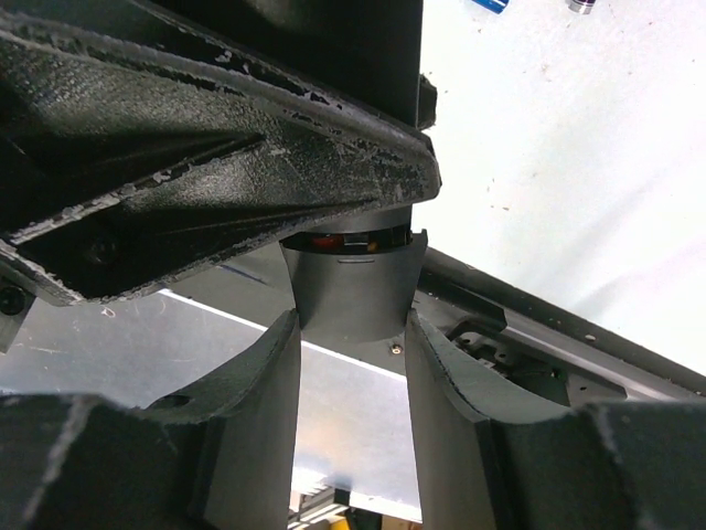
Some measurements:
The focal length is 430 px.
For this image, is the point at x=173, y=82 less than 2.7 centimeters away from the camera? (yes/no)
No.

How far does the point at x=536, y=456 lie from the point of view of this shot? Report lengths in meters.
0.045

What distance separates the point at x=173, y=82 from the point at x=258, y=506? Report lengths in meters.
0.073

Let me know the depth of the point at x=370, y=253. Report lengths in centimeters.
12.1

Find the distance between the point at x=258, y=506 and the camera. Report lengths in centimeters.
7.7

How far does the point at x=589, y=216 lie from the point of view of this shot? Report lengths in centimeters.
27.8

